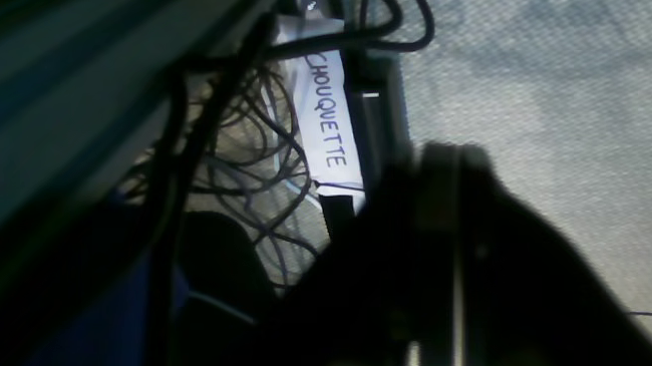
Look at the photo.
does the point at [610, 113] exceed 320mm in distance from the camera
Yep

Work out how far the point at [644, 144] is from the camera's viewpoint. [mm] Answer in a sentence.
From the viewpoint of this photo, the point at [644, 144] is 598mm away.

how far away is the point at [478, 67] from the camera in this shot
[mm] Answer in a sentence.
In camera coordinates, the point at [478, 67] has a depth of 601mm.

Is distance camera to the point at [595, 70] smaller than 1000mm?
Yep

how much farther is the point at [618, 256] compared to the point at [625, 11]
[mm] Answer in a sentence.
The depth gap between the point at [625, 11] and the farther point at [618, 256] is 145mm.

